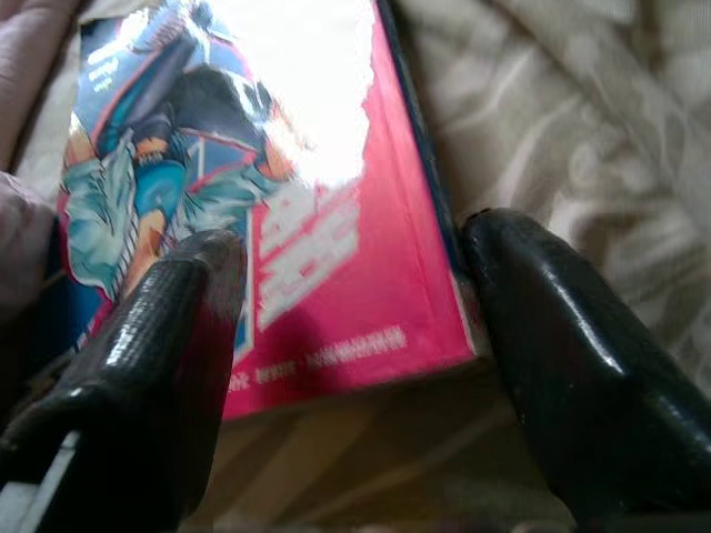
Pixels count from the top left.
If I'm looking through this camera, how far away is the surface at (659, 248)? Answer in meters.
about 0.074 m
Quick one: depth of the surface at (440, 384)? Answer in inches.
about 3.6 in
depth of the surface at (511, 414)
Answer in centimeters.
about 8.1 cm
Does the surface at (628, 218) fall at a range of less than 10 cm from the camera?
yes
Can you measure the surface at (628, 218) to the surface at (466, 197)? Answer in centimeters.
about 3.4 cm
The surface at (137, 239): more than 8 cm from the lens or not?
yes
